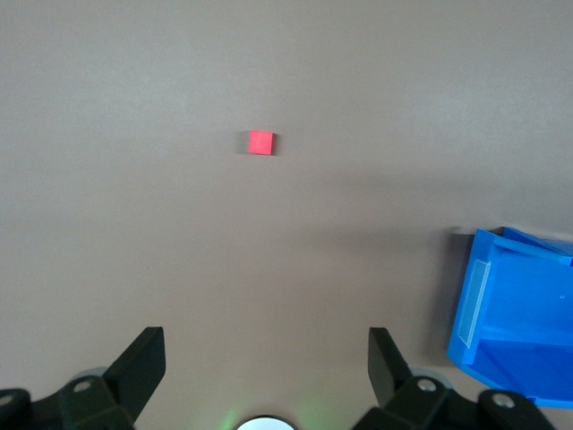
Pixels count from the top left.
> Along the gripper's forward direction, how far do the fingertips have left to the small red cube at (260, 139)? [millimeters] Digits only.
390
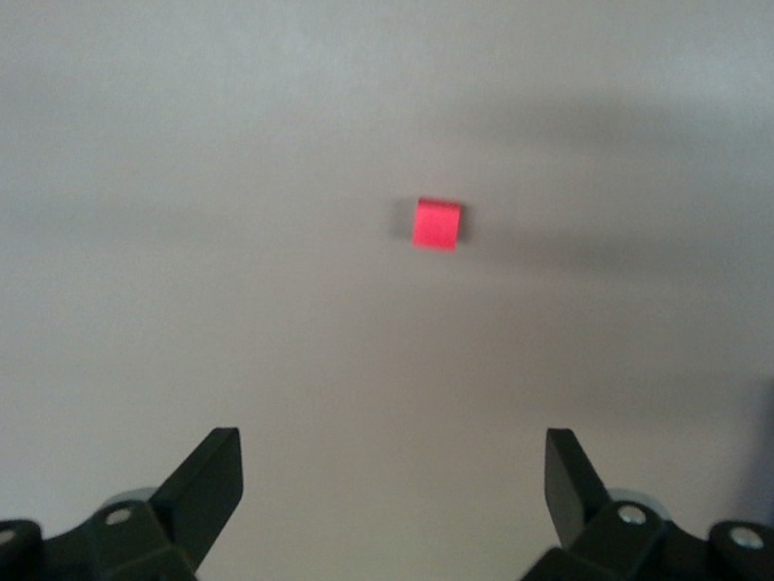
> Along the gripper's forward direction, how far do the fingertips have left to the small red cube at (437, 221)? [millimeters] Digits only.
261
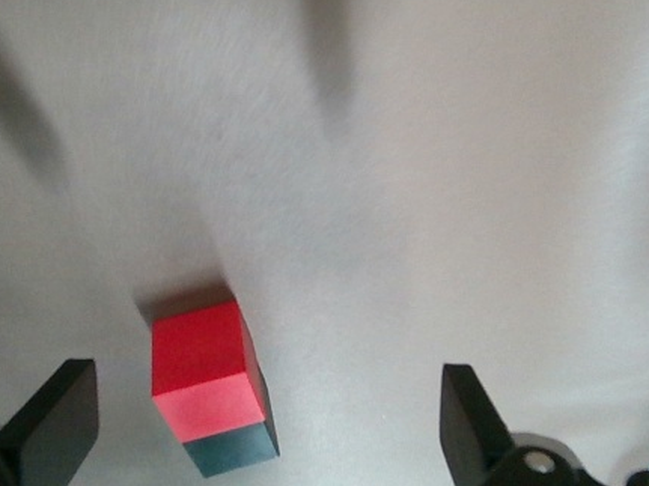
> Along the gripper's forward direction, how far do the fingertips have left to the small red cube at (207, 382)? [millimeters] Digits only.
33
